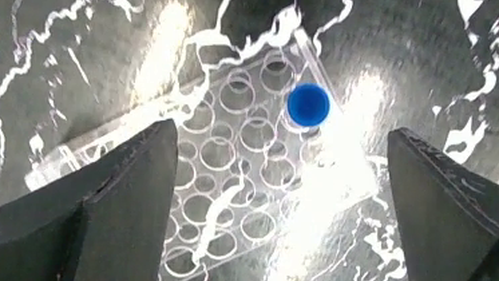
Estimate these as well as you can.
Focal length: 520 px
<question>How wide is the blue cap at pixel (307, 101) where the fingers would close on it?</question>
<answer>About 1.3cm</answer>
